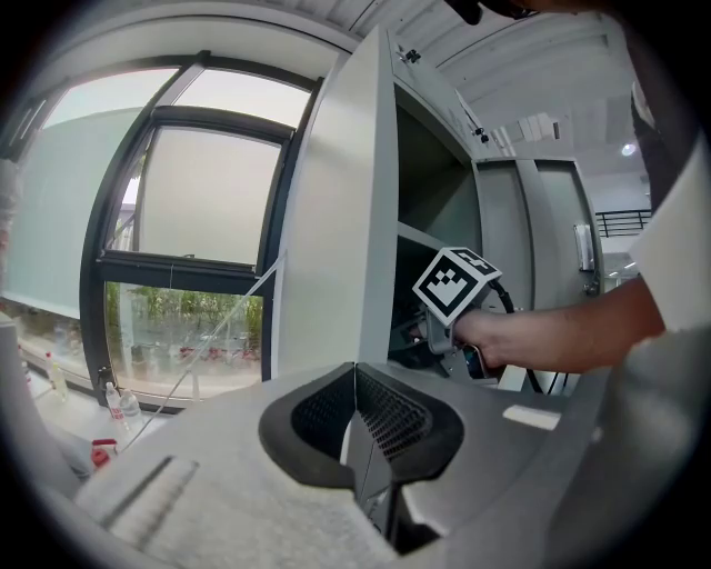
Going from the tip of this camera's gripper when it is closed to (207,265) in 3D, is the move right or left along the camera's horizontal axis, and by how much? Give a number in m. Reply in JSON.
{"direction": "left", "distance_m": 0.649}

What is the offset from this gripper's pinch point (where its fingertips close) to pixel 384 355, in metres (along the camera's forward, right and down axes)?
(0.024, 0.017, 0.008)

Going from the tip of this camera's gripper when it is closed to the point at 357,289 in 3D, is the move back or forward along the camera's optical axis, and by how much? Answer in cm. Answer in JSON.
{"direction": "forward", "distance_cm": 2.0}

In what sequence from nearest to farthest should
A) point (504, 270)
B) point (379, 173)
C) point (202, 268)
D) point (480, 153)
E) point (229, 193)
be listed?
point (379, 173)
point (504, 270)
point (480, 153)
point (202, 268)
point (229, 193)

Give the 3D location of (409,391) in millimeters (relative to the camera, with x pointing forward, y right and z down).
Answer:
(67, 25, 50)

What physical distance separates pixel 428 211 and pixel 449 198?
67 mm

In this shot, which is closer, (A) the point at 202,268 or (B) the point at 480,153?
(B) the point at 480,153

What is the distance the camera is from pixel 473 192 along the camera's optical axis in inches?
11.81

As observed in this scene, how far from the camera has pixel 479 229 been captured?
0.967 ft

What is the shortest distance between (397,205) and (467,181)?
0.32 m

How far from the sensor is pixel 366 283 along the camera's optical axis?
12.2cm

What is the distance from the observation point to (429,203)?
40.4 cm

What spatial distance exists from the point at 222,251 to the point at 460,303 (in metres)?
0.88

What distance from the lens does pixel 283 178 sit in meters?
0.73

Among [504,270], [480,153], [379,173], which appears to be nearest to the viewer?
[379,173]

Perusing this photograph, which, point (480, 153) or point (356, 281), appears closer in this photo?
point (356, 281)

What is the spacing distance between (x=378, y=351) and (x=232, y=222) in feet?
2.87

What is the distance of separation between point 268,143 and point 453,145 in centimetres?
95.9

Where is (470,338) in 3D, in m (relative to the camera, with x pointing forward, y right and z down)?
(0.166, 0.134, 0.065)

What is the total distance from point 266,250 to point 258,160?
1.684 ft

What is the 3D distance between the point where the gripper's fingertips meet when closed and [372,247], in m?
0.08

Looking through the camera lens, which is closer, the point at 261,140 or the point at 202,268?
the point at 202,268

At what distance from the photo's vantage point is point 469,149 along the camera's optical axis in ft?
0.92

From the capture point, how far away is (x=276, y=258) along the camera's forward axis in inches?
28.59

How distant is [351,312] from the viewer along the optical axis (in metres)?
0.13

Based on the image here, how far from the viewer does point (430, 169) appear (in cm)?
35.9

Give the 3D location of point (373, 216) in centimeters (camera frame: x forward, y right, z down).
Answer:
(12.7, 1.5, -5.2)
